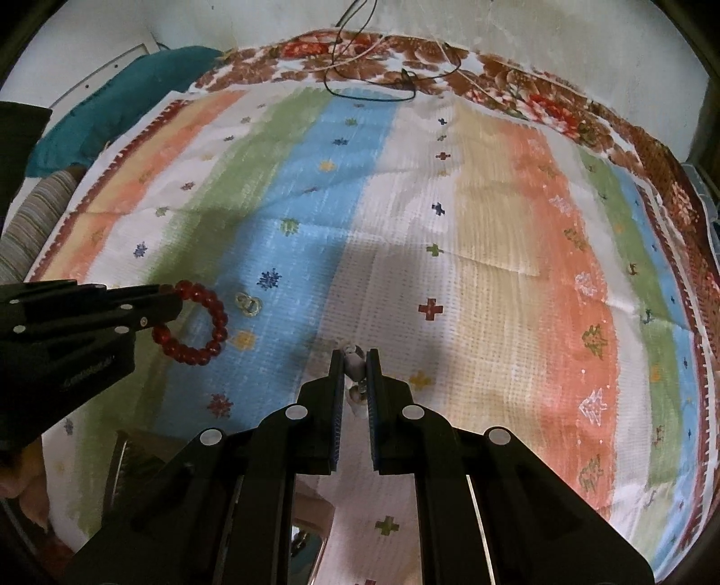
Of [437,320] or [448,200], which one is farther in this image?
[448,200]

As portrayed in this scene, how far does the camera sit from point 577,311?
21.7cm

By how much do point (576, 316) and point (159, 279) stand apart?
42.4 centimetres

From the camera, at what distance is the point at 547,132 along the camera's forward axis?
1.319 feet

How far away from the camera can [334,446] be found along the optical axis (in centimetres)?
7.0

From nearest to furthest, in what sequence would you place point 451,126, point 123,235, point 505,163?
point 123,235 → point 505,163 → point 451,126

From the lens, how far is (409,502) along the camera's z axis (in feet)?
0.481

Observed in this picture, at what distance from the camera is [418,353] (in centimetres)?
19.9

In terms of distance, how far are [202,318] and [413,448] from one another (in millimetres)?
212

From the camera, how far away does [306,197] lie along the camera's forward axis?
0.914 feet

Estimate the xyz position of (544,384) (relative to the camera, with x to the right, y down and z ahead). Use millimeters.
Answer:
(156, 76, 186)

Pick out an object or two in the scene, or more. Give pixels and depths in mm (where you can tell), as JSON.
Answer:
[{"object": "pale white-and-pink bead bracelet", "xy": [354, 365]}, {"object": "striped cloth", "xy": [495, 252], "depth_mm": 246}]

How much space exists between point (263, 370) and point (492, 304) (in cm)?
19.5

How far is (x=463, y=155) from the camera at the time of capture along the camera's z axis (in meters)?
0.326

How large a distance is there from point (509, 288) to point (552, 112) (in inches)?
22.49

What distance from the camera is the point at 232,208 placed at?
0.278 metres

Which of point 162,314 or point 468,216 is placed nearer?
point 162,314

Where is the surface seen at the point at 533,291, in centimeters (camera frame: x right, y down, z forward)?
(16.6, -0.3, 22.6)
